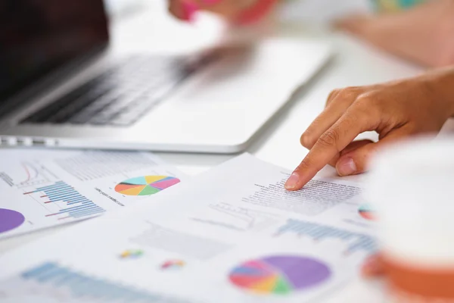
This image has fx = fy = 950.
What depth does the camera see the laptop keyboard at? 111.4 centimeters
